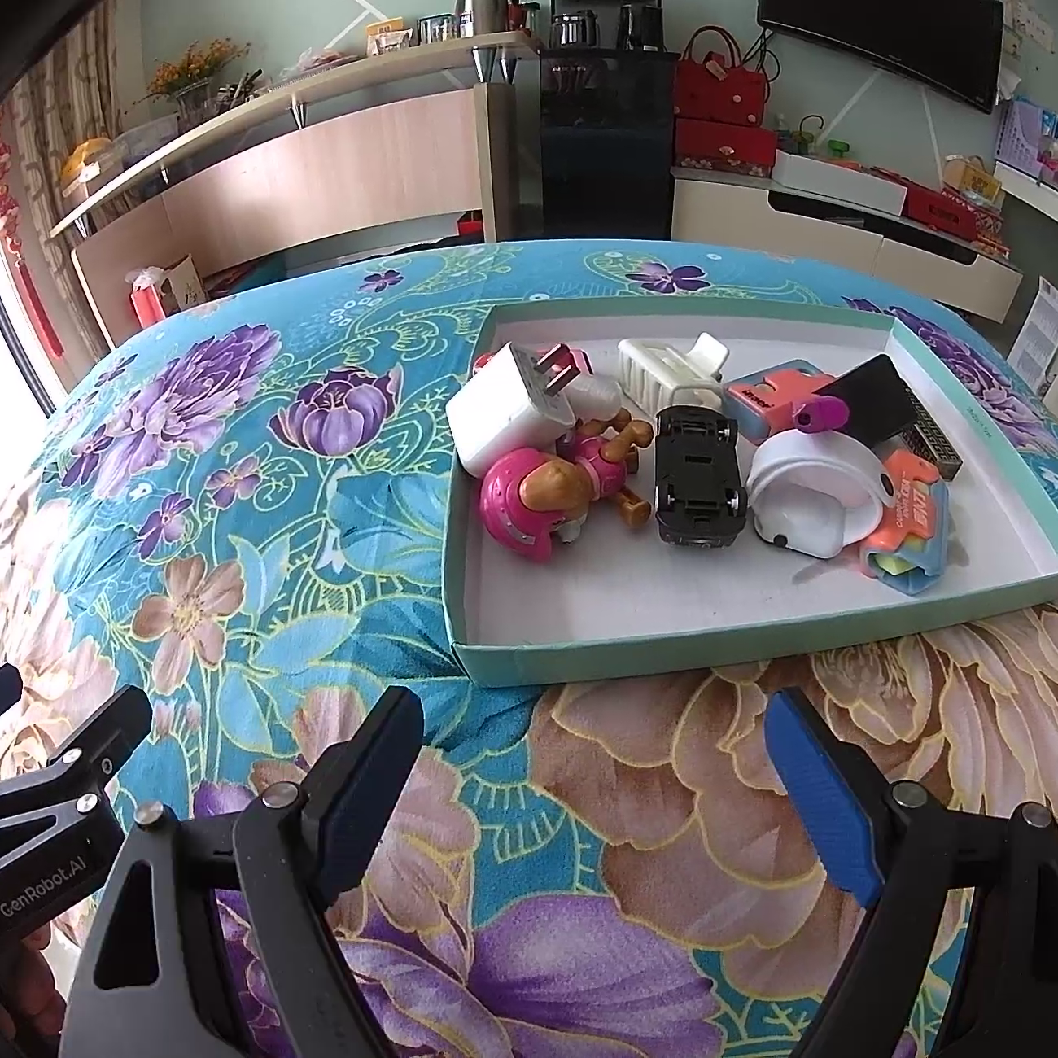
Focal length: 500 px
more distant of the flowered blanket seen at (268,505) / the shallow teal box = flowered blanket
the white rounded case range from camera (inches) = 7.4
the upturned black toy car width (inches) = 1.4
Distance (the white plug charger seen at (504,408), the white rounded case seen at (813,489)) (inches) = 5.0
